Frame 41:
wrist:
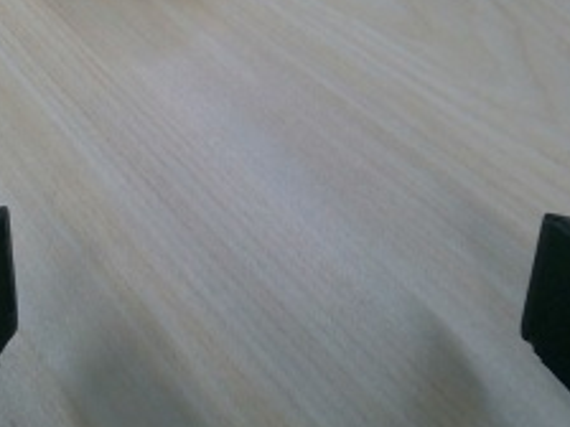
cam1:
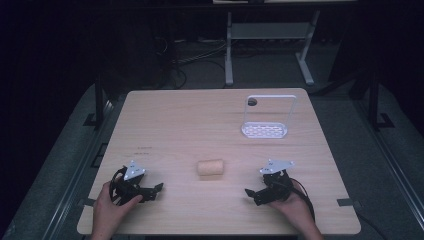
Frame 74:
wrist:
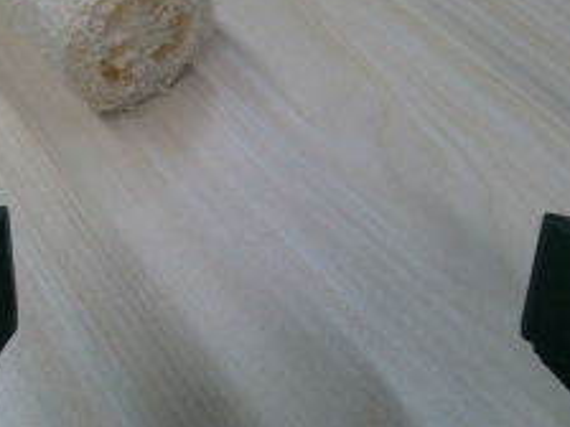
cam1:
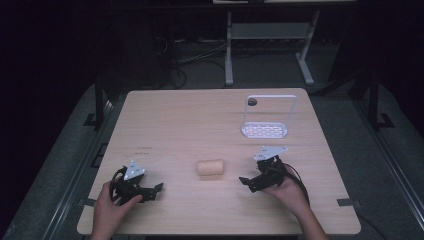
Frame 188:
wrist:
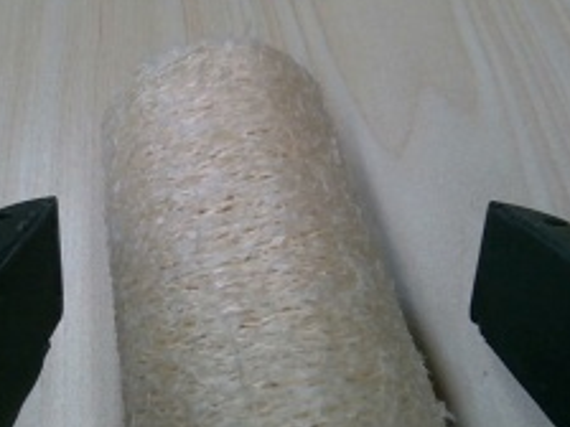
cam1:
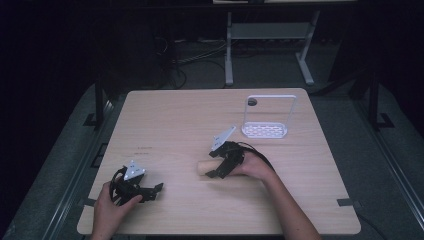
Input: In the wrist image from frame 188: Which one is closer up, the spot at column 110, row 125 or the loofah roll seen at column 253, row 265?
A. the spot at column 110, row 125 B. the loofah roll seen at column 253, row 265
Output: B. the loofah roll seen at column 253, row 265
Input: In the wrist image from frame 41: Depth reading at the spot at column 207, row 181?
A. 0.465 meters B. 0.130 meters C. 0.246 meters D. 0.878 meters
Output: B. 0.130 meters
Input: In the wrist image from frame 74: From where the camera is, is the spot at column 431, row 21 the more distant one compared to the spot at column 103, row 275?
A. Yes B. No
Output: A. Yes
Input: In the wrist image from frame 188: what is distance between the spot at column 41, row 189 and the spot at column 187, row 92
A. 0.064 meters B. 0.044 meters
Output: A. 0.064 meters
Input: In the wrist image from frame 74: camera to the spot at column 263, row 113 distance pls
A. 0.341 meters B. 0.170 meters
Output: B. 0.170 meters
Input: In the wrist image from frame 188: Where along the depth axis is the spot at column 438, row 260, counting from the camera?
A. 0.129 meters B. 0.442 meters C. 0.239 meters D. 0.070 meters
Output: A. 0.129 meters
